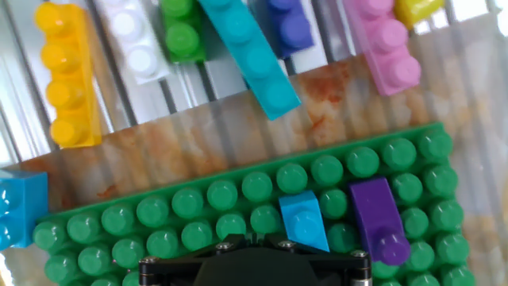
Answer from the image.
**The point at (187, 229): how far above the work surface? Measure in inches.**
1.5

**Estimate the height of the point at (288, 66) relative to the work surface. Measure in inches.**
0.0

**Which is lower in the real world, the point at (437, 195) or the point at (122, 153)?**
point at (122, 153)

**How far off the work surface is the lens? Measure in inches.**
13.8

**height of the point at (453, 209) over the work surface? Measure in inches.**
1.7

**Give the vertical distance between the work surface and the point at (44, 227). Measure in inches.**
1.5

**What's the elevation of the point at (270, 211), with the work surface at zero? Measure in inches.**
1.4

